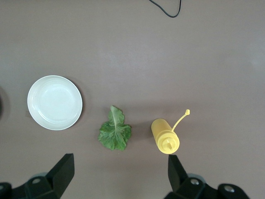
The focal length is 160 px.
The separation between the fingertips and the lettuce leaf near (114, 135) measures 0.434 m.
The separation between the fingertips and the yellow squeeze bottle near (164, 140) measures 0.288 m.
